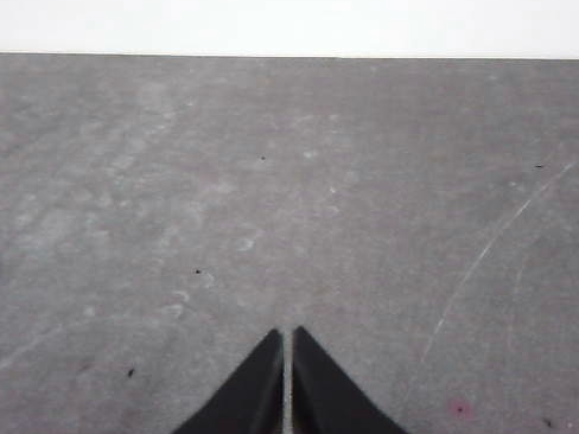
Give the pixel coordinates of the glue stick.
I don't see any glue stick in this image.
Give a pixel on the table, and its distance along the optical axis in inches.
(513, 233), 14.3 inches
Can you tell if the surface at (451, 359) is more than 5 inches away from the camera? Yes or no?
Yes.
